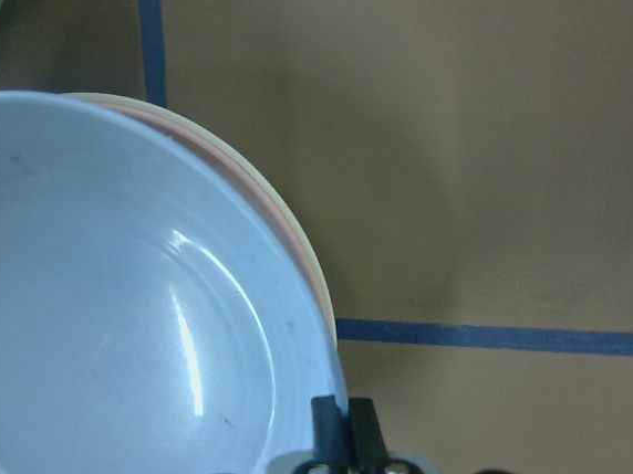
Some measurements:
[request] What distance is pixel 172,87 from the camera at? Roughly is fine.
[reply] That's 219 millimeters.
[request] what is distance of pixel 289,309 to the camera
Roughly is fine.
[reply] Approximately 192 millimeters.
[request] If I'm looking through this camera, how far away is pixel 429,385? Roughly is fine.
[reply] The depth is 226 millimeters.
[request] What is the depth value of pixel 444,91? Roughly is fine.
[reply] The depth is 200 millimeters.
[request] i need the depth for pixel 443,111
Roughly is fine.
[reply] Around 201 millimeters.
